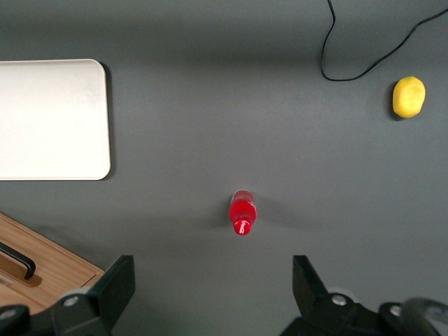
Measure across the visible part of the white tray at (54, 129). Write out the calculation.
True size ≈ 26.9 cm
Opposite edges: (54, 60), (54, 179)
Apparent size = 179 − 60 = 119 px
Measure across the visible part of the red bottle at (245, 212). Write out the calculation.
True size ≈ 4.8 cm
Opposite edges: (229, 212), (255, 212)
Apparent size = 255 − 229 = 26 px
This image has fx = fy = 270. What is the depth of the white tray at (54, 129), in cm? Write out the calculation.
Distance = focal length × true size ÷ apparent size = 270 × 26.9 ÷ 119 = 61.0 cm
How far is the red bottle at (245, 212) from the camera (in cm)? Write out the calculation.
Distance = focal length × true size ÷ apparent size = 270 × 4.8 ÷ 26 = 49.8 cm
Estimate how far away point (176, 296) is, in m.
0.646
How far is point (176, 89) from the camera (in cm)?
59.0
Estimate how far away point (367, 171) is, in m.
0.590
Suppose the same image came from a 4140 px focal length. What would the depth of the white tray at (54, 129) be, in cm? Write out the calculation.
Distance = focal length × true size ÷ apparent size = 4140 × 26.9 ÷ 119 = 935.8 cm
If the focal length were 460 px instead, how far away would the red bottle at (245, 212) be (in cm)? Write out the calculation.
Distance = focal length × true size ÷ apparent size = 460 × 4.8 ÷ 26 = 84.9 cm
